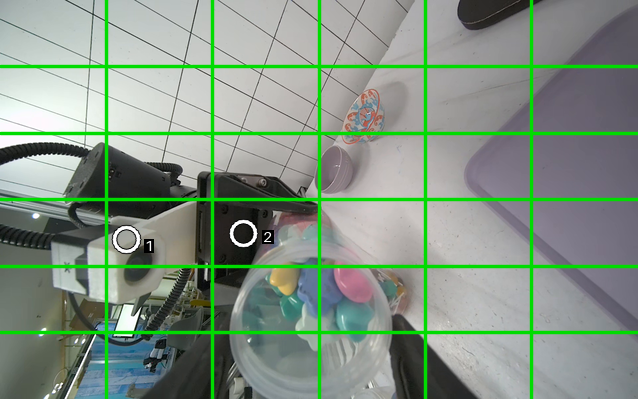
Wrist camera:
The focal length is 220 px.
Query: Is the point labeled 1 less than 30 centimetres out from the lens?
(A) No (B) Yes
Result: B
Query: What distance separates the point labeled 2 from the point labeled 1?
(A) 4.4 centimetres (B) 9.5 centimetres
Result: B
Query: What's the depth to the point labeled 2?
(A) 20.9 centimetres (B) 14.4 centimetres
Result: A
